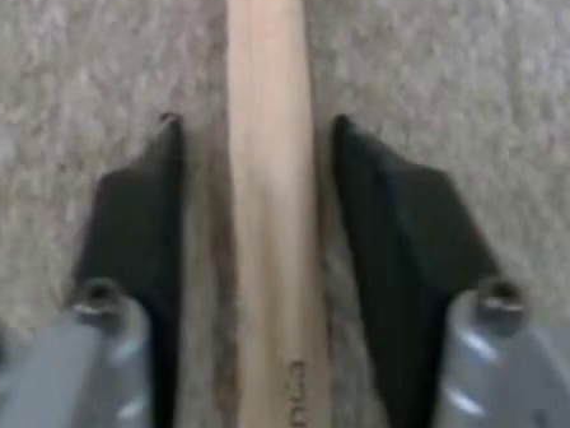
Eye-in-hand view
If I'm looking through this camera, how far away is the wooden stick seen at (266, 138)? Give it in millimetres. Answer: 115 millimetres
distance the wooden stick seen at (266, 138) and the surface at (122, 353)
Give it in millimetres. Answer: 49 millimetres
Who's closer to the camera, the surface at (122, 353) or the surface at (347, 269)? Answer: the surface at (122, 353)
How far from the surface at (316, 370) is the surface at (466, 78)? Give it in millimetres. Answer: 60 millimetres
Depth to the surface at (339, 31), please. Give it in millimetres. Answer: 136 millimetres
